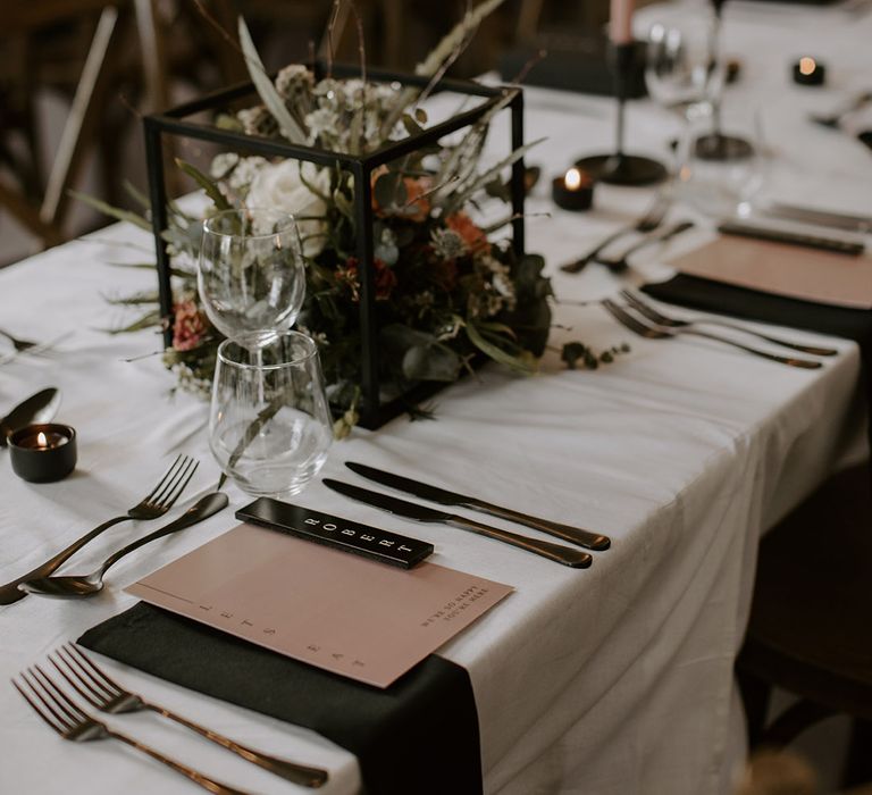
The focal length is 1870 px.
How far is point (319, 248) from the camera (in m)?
1.353
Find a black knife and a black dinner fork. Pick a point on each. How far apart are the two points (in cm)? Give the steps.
Black knife: at (463, 524), depth ≈ 120.0 cm
Black dinner fork: at (135, 702), depth ≈ 103.7 cm
Gap in the image plane ≈ 20.4 cm
Depth gap = 120.0 - 103.7 = 16.3 cm
Total distance = √(gap in the image plane² + depth gap²) = √(20.4² + 16.3²) = 26.1 cm
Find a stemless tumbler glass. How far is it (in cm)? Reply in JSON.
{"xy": [269, 412], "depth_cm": 117.8}
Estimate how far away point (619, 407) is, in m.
1.373
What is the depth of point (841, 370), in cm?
145.5
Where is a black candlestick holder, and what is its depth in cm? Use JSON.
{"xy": [619, 158], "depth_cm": 188.8}
